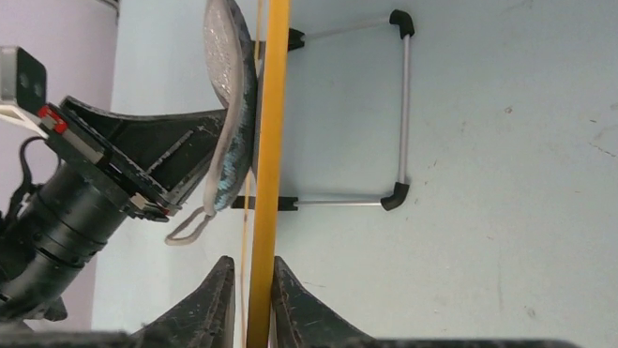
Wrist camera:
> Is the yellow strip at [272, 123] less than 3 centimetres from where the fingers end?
nope
